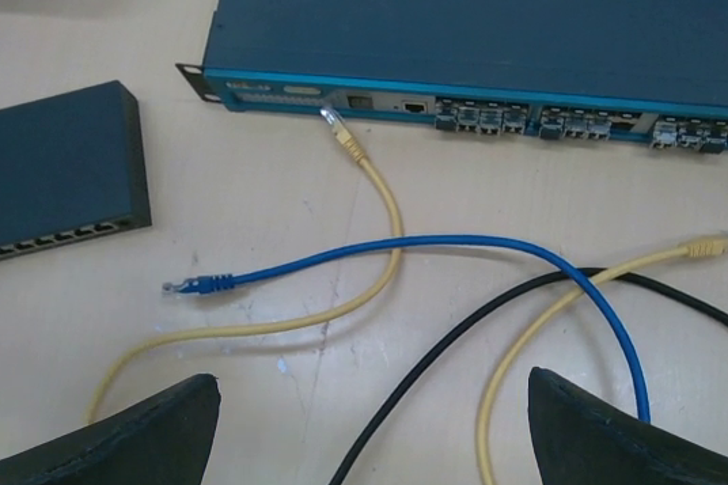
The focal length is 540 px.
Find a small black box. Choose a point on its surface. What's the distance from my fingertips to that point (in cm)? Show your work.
Where the fingertips would meet: at (371, 385), depth ≈ 14.9 cm
Small black box: at (48, 170), depth ≈ 35.7 cm
Forward = object depth - fingertip depth = 35.7 - 14.9 = 20.8 cm
Right of the fingertips ≈ -22.5 cm
Down from the fingertips ≈ -11.7 cm
Straight-line distance = √(forward² + right² + down²) = √(20.8² + (-22.5)² + (-11.7)²) = 32.8 cm
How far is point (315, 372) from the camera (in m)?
0.34
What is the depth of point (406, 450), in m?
0.33
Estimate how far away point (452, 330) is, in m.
0.32
